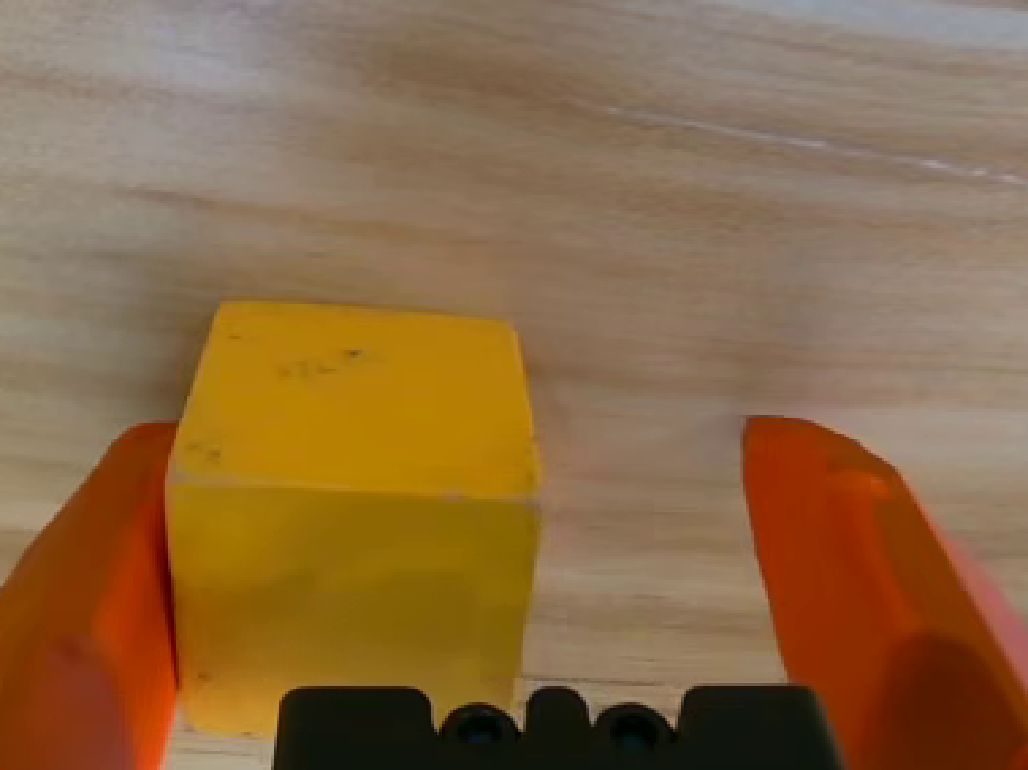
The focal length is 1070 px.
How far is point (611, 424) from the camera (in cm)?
15.3
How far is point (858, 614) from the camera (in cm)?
11.4
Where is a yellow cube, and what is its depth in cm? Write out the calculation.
Pixel: (356, 456)
Edges: (169, 517), (538, 517)
Size in pixels = 538 - 169 = 369 px
Real size ≈ 3.8 cm
Distance = focal length × real size / size in pixels = 1070 × 3.8 / 369 = 11.0 cm
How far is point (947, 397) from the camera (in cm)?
15.2
